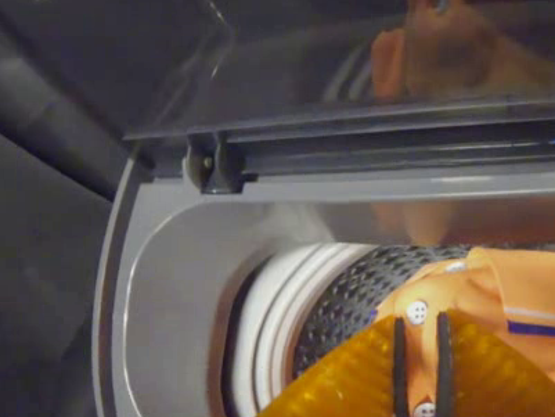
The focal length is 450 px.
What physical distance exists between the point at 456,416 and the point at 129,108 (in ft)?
0.705

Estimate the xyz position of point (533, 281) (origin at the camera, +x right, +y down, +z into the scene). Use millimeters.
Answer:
(85, 32, 135)

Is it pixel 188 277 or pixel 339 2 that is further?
pixel 188 277

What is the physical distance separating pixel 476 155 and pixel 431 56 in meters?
0.058

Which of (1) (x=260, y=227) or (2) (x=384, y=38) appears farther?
(1) (x=260, y=227)

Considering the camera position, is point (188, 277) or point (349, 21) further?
point (188, 277)

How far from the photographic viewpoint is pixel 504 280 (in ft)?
0.456

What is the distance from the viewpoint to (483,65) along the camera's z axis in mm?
134

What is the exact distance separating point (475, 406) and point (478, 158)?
0.406 ft

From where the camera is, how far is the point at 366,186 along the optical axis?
196 mm

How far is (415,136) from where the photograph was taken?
0.180 metres

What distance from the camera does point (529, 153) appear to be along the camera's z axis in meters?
0.159

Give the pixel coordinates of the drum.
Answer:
(359, 288)

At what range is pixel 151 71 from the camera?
0.190 meters

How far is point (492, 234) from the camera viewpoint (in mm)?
191

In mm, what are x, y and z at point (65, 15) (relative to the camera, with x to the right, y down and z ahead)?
(-104, -88, 166)

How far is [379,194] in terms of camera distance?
0.626ft

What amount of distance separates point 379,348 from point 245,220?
0.139m
